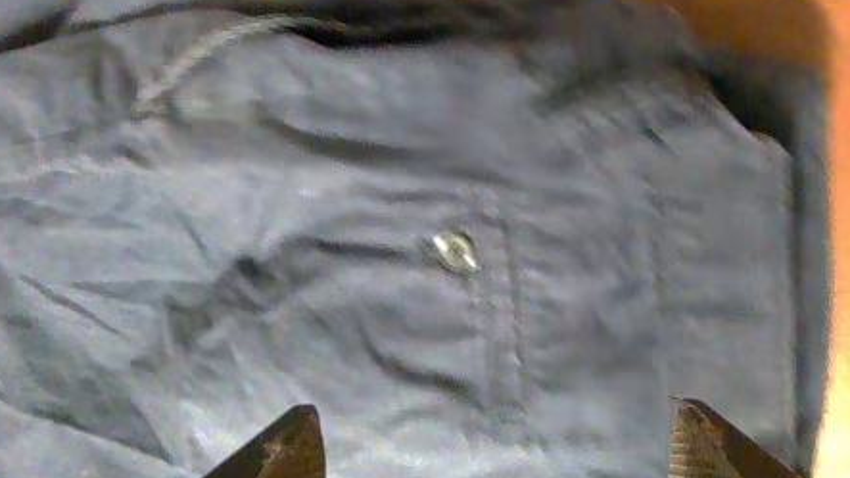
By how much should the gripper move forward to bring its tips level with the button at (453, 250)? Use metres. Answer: 0.144m more.
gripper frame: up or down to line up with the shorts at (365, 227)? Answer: Shift down.
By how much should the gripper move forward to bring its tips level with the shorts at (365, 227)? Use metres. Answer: 0.157m more.
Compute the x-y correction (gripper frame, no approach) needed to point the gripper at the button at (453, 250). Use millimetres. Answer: Shift 16mm left and 39mm down.
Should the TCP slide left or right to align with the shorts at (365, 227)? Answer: That's left.
